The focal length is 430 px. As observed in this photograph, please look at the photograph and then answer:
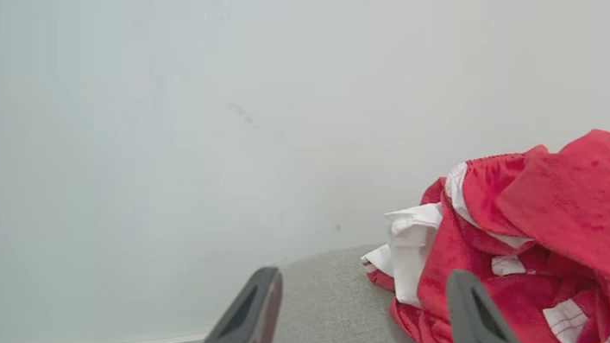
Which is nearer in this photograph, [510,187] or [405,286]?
[510,187]

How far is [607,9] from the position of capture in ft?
2.078

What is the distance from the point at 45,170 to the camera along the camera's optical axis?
60.3cm

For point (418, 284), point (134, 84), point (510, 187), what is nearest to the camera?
point (510, 187)

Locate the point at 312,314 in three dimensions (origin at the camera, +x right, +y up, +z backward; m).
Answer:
(0.005, -0.117, -0.339)

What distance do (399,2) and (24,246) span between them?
61.1 centimetres

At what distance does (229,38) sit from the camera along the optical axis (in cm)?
58.7

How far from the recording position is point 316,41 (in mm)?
600

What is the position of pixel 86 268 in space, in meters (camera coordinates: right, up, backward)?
(-0.319, -0.143, -0.648)

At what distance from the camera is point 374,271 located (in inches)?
13.90

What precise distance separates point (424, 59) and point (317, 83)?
0.524 feet

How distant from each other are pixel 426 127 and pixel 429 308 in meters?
0.443

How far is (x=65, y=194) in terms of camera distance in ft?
2.018

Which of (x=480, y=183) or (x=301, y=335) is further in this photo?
(x=301, y=335)

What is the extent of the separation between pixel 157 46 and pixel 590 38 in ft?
2.061

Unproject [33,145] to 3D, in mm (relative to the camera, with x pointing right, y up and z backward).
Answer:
(-340, 29, -592)

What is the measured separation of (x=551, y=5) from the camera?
0.622 metres

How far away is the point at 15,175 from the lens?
59.9 centimetres

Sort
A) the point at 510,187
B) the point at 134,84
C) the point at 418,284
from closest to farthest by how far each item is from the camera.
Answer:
the point at 510,187, the point at 418,284, the point at 134,84

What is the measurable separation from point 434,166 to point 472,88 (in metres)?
0.129

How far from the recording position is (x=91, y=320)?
2.211ft

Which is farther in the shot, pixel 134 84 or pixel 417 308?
pixel 134 84

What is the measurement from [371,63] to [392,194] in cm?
20.1
